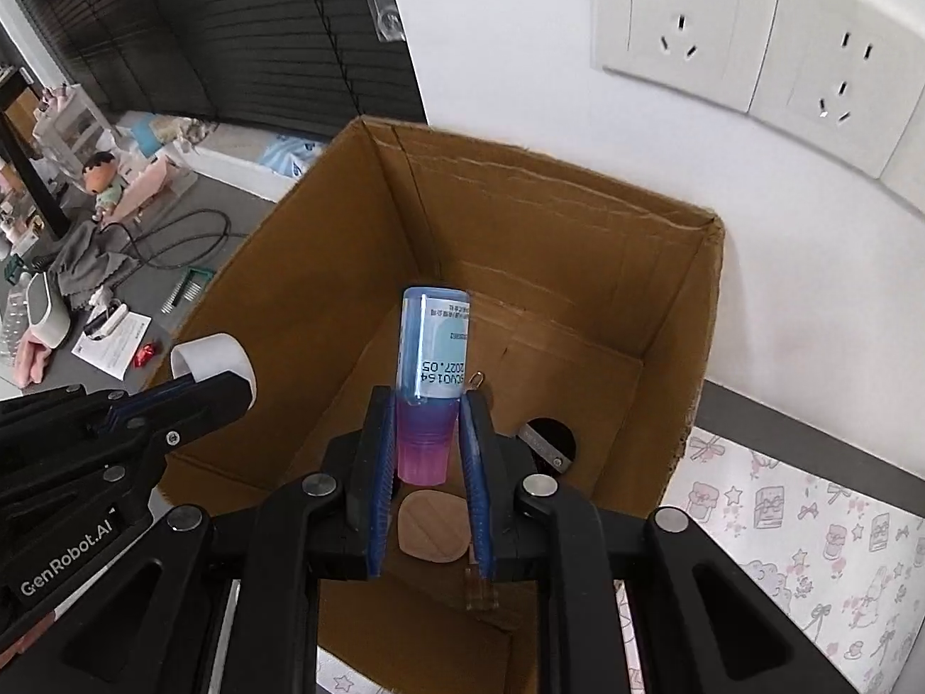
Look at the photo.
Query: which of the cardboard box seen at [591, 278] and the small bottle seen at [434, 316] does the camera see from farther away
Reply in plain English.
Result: The cardboard box is farther.
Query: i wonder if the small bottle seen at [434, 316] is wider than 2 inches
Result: No
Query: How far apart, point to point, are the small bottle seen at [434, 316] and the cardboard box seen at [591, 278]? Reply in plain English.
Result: 10.3 inches
